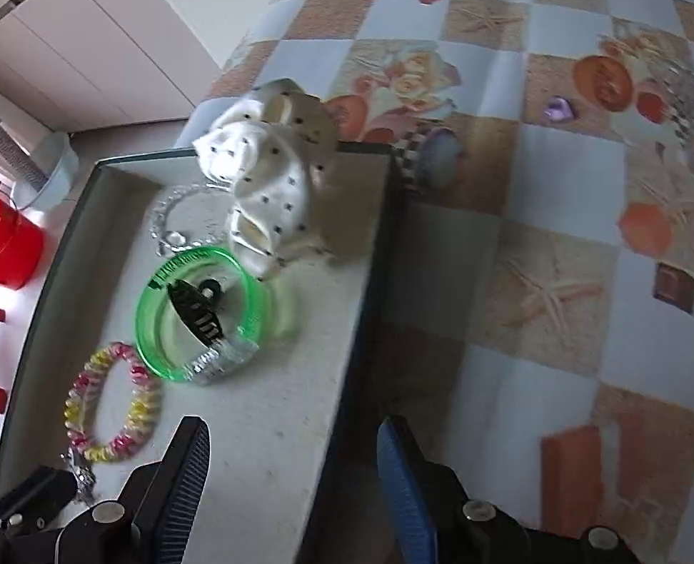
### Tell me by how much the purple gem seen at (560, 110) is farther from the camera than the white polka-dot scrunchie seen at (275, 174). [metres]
0.057m behind.

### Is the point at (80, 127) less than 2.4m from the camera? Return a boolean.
True

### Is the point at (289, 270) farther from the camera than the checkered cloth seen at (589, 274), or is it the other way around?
Probably the point at (289, 270).

